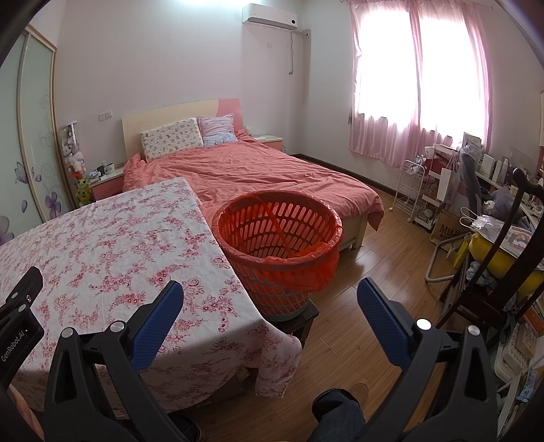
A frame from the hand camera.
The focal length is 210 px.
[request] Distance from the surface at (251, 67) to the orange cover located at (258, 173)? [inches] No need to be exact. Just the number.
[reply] 76
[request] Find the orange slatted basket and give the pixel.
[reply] (277, 238)
